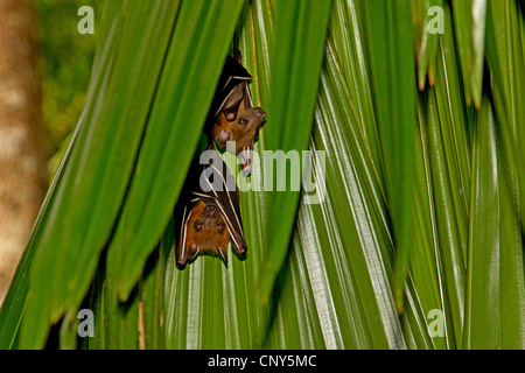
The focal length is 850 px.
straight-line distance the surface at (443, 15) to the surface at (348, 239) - 197 mm
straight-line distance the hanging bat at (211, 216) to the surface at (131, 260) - 87 mm
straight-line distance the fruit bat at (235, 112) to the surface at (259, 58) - 52 mm
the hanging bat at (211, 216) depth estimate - 687 mm
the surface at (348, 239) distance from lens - 675 mm
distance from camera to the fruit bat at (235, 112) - 699 mm
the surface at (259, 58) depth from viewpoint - 713 mm
